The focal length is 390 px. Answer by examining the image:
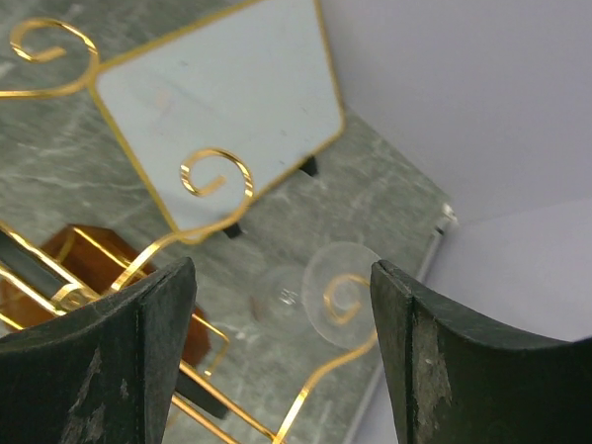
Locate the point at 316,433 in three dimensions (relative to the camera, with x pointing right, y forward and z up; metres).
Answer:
(0.027, 0.508, -0.277)

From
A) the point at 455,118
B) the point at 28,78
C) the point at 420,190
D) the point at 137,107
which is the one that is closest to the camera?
the point at 137,107

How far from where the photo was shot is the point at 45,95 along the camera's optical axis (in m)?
0.447

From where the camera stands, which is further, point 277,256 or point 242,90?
point 277,256

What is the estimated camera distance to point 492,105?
1.581ft

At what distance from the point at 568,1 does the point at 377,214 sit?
344 millimetres

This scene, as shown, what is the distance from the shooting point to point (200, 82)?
41.0 centimetres

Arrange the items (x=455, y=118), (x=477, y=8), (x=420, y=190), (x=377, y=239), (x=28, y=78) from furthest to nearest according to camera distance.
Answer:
(x=420, y=190)
(x=377, y=239)
(x=455, y=118)
(x=28, y=78)
(x=477, y=8)

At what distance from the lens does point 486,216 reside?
0.635 m

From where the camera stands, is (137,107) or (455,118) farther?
(455,118)

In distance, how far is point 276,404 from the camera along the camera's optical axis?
0.493m

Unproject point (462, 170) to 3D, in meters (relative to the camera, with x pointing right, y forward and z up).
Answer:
(0.258, 0.600, 0.080)

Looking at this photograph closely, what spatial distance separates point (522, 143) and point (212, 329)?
1.507ft

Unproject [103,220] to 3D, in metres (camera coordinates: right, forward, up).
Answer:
(-0.225, 0.452, 0.002)

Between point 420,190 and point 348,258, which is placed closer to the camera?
point 348,258

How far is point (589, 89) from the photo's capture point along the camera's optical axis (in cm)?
40.3

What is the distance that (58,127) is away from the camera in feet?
1.478

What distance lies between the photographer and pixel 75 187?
44.6 centimetres

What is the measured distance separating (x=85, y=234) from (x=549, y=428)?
465mm

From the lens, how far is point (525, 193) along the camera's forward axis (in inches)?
21.77

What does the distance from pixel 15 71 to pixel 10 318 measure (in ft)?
0.912

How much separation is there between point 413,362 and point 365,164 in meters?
0.552

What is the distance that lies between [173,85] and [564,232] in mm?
504
